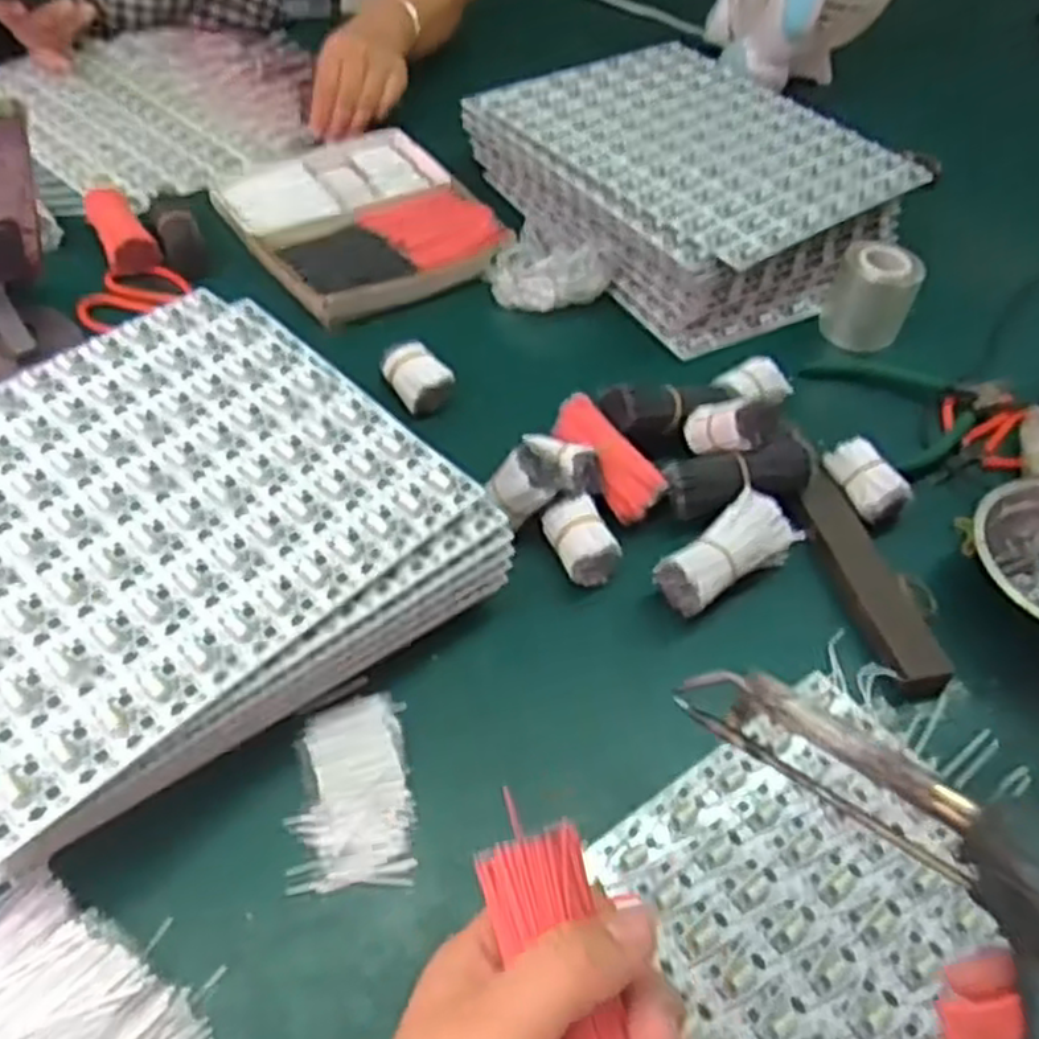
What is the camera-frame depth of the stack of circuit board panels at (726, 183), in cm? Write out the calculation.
Edges: (535, 77), (809, 320)
Actual span across the view ~ 31.2 cm
Span in pixels = sqrt((809 - 535)**2 + (320 - 77)**2) = 366 px
Focal length ~ 960 px
Depth = focal length * actual span / span in pixels = 960 * 31.2 / 366 = 81.8 cm
